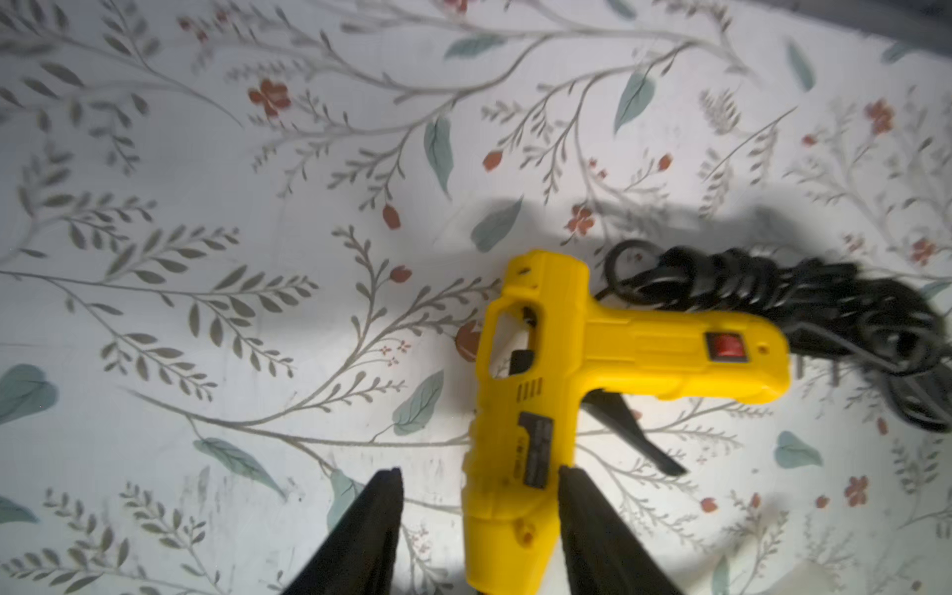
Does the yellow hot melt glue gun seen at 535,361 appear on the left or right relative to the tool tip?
Right, no doubt.
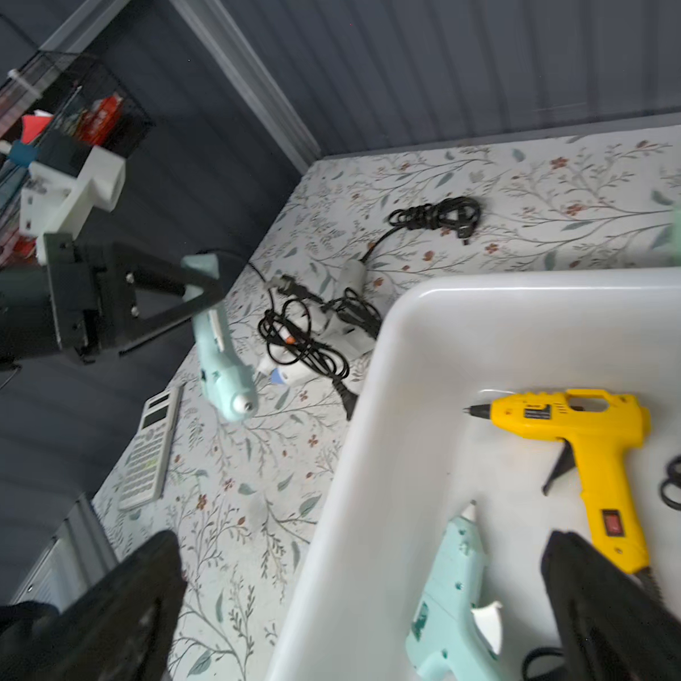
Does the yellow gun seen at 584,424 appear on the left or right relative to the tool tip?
Right, no doubt.
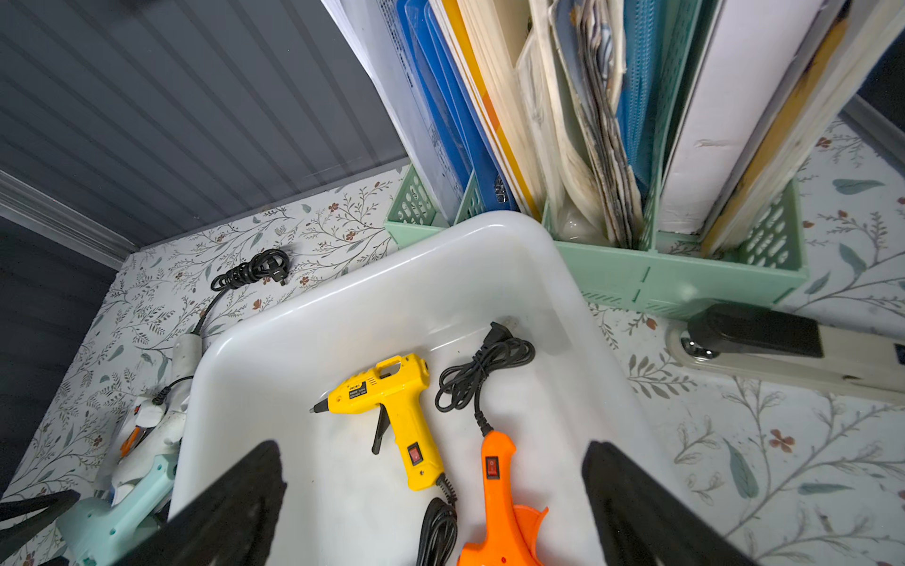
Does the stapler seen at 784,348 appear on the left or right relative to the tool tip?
Right, no doubt.
